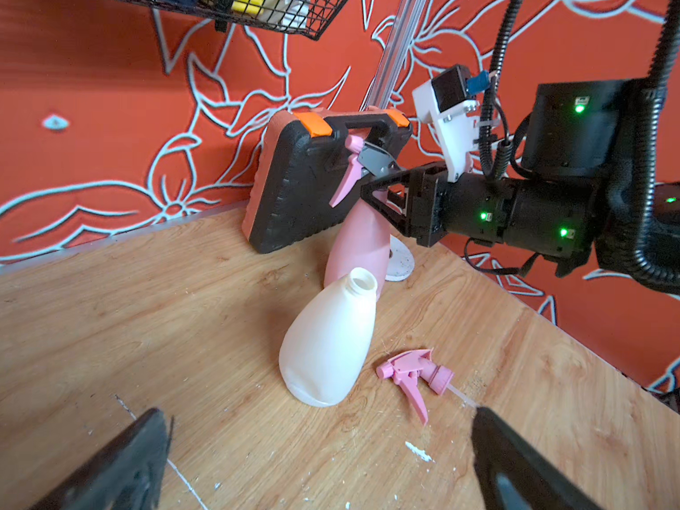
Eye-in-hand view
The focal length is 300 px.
Question: Gripper fingertips — closer to the white bottle at (330, 333) or the pink bottle at (362, 244)?
a: the white bottle b: the pink bottle
Answer: a: the white bottle

